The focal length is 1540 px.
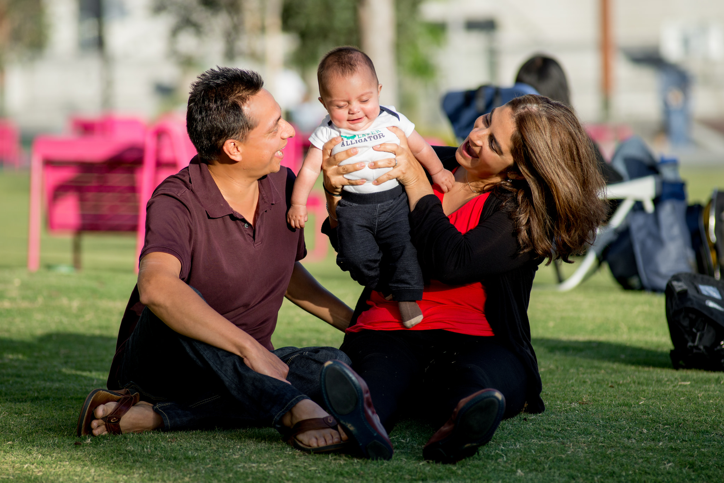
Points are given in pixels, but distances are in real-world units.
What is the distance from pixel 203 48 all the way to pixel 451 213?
144ft

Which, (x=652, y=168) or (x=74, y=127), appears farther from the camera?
(x=74, y=127)

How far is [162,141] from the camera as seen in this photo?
12.4m

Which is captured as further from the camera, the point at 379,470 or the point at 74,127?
the point at 74,127

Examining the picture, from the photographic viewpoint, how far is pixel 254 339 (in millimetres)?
5281

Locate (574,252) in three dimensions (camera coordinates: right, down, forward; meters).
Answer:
(0.75, 0.04, 5.46)

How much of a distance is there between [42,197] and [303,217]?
781 centimetres

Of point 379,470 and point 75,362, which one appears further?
point 75,362

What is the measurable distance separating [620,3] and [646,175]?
57.5m

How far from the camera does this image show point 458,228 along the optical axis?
5566 mm

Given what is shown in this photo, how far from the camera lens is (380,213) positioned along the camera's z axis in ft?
17.8

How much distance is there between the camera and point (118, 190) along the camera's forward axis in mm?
12914

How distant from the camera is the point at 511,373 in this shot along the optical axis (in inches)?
203

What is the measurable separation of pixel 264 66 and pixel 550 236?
43573 mm

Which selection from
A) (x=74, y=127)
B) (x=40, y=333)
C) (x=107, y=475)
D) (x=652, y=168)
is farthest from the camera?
(x=74, y=127)

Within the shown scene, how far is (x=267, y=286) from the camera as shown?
18.2 ft

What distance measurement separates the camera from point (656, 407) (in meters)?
5.80

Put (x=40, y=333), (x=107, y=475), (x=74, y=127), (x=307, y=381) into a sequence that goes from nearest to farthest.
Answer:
1. (x=107, y=475)
2. (x=307, y=381)
3. (x=40, y=333)
4. (x=74, y=127)

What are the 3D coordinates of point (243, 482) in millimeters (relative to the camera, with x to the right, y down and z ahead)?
(-322, 653, 4180)

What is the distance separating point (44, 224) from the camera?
20328 mm

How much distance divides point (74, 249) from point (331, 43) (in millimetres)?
31169

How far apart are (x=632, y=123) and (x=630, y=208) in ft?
114

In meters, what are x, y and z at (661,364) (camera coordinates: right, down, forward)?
(1.43, 0.59, 7.39)
